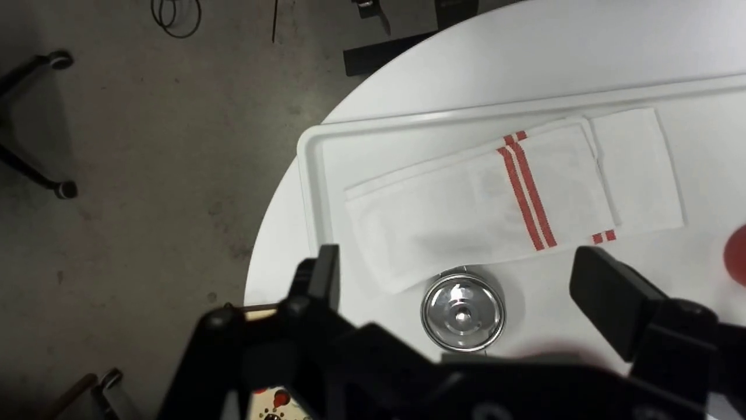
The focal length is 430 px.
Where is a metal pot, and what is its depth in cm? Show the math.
Pixel: (462, 310)
Opposite edges: (431, 286), (493, 341)
Apparent size = sqrt((493 - 431)^2 + (341 - 286)^2) = 83 px
True size: about 9.4 cm
Depth = focal length * true size / apparent size = 430 * 9.4 / 83 = 48.7 cm
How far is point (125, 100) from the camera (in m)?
1.408
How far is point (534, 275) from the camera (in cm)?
51.5
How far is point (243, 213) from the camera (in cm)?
139.1
